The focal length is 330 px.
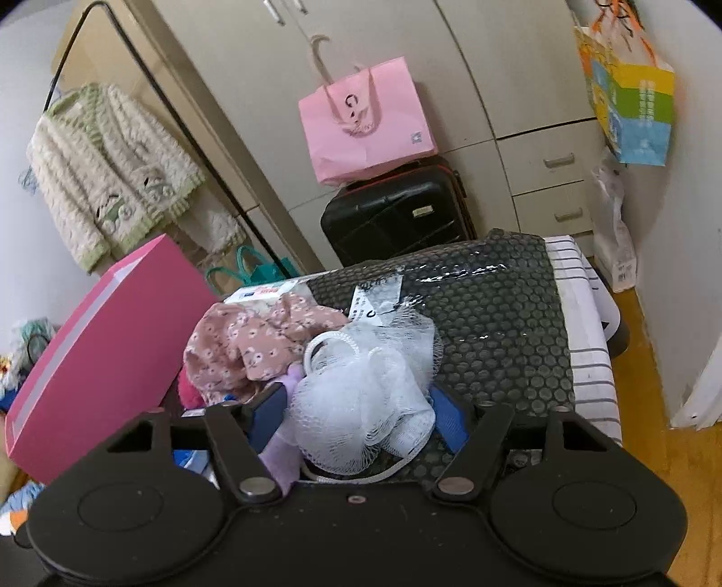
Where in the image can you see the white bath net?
(361, 402)

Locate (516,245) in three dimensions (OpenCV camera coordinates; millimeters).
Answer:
(116, -49, 221)

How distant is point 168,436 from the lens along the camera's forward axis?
0.228ft

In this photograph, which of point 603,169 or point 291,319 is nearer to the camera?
point 291,319

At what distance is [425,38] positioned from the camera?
0.63 m

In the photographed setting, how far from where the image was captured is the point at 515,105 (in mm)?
702

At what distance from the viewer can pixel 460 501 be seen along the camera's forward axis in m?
0.05

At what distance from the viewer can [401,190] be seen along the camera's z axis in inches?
29.54

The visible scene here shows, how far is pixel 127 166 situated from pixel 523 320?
1.23 metres

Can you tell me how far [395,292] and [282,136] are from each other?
88.2cm

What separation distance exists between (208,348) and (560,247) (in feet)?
0.79

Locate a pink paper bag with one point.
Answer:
[366,122]

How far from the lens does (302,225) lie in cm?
112.9

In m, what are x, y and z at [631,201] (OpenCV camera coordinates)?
(0.748, -0.306, 0.644)

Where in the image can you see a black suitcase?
(397, 212)

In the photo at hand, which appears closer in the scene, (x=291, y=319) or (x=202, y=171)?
(x=291, y=319)

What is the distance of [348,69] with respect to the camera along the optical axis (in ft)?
2.39

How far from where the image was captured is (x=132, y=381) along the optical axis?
0.27 m

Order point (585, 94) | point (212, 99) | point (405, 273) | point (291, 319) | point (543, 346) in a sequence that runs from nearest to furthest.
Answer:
point (543, 346) → point (291, 319) → point (405, 273) → point (585, 94) → point (212, 99)

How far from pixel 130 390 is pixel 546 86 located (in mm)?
1061
